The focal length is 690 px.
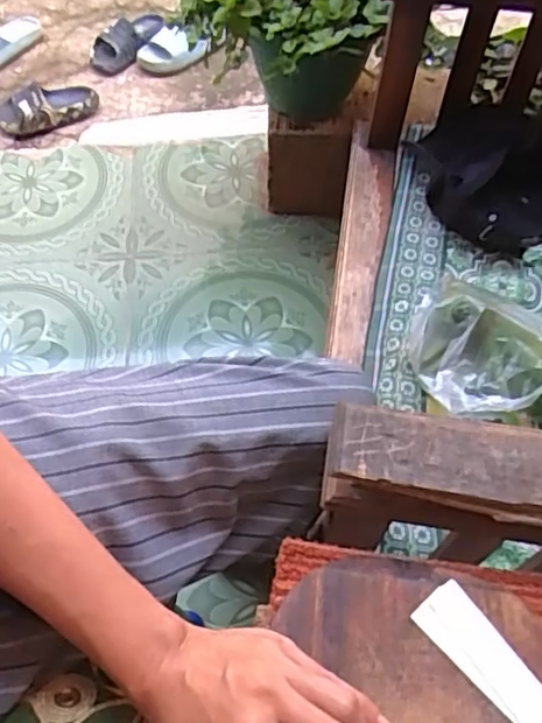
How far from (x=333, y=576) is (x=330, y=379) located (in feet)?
0.52

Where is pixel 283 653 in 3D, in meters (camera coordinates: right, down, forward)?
(0.006, 0.160, 0.382)

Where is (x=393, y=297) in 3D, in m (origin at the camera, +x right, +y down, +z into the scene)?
(0.143, -0.075, 0.827)

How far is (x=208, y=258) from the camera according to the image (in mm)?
1227

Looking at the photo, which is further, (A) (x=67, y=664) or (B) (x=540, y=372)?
(B) (x=540, y=372)

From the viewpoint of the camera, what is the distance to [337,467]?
45.0 cm

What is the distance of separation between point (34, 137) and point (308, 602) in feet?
4.52

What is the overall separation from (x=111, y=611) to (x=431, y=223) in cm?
66.3

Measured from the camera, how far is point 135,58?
165.5 cm

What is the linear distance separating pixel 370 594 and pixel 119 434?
186mm

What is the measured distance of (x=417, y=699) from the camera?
39.9cm

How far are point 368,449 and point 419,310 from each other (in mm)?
386

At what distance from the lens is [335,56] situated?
991 mm

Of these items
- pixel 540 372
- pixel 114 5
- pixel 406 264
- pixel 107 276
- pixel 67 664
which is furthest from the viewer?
pixel 114 5

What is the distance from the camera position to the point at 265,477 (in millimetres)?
499

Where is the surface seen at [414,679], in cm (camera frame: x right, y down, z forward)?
(8.1, 18.2, 40.5)

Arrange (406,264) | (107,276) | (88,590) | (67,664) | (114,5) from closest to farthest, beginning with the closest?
1. (88,590)
2. (67,664)
3. (406,264)
4. (107,276)
5. (114,5)

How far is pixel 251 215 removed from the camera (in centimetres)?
130.3

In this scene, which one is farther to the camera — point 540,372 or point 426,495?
point 540,372

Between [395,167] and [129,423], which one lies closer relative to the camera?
[129,423]

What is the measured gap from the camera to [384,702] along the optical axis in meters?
0.40

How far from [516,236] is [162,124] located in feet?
3.15

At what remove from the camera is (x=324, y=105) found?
1147 millimetres
